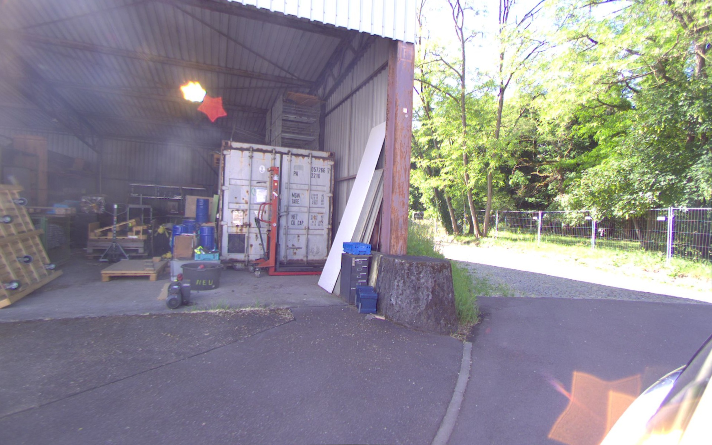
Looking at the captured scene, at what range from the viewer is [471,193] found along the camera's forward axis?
89.3 ft

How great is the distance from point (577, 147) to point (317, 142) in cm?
4304

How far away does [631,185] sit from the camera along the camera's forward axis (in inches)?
511

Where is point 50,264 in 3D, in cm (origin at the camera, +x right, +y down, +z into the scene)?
(-486, 72, 595)

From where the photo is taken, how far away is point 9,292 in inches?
181

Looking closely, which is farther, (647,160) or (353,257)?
(647,160)

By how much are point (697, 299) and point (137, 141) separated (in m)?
19.8

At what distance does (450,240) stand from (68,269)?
21.9m

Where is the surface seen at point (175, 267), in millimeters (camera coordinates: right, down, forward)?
(-2975, 798, 6218)

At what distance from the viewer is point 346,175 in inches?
316

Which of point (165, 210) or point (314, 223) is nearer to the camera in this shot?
point (314, 223)

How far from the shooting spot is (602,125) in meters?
19.1

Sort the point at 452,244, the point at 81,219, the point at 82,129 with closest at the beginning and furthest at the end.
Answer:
the point at 81,219 → the point at 82,129 → the point at 452,244

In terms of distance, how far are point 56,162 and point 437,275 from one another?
14286 mm

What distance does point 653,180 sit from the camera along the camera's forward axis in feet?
38.9

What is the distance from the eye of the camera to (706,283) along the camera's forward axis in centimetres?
943

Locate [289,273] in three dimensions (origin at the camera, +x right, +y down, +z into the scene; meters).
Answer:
(-1.25, 1.07, 7.41)

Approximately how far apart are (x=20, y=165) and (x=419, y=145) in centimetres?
2498

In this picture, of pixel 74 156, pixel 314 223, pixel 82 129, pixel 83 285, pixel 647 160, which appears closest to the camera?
pixel 83 285

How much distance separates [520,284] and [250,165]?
647 cm

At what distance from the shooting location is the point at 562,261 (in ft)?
44.4

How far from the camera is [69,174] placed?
12879 millimetres

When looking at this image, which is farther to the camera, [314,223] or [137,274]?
[314,223]
